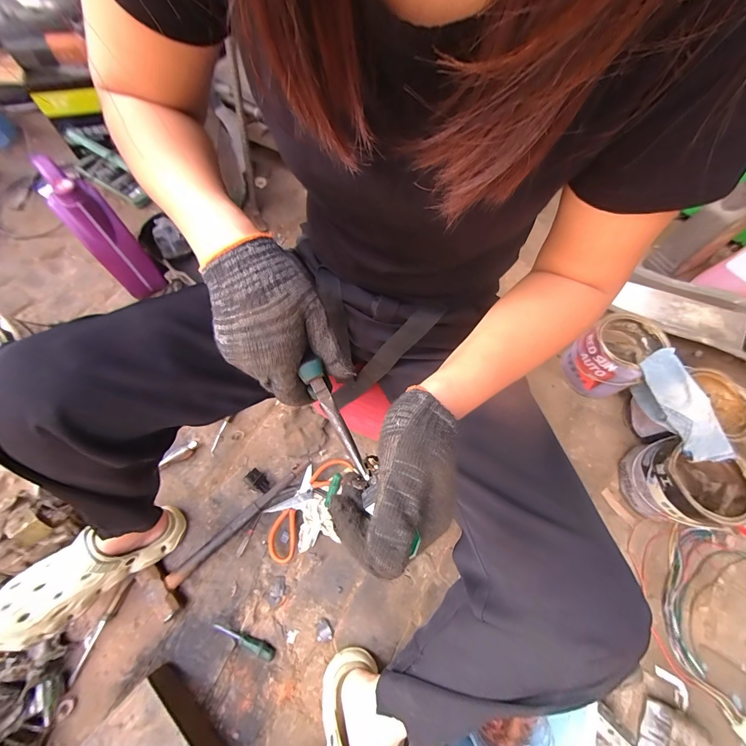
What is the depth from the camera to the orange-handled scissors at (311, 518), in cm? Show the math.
Edges: (348, 459), (273, 561)
Actual size parallel to the image plane ≈ 26.1 cm
Apparent size = √((348 − 273)² + (561 − 459)²) = 127 px
Focal length ≈ 320 px
Distance = focal length × actual size / apparent size = 320 × 26.1 / 127 = 65.8 cm
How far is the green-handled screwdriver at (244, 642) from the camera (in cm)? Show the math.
Edges: (214, 624), (272, 660)
Actual size parallel to the image plane ≈ 12.2 cm
Apparent size = √((272 − 214)² + (660 − 624)²) = 68 px
Distance = focal length × actual size / apparent size = 320 × 12.2 / 68 = 57.4 cm
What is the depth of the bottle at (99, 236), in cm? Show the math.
Edges: (34, 153), (155, 294)
Actual size parallel to the image plane ≈ 43.2 cm
Apparent size = √((155 − 34)² + (294 − 153)²) = 186 px
Distance = focal length × actual size / apparent size = 320 × 43.2 / 186 = 74.3 cm
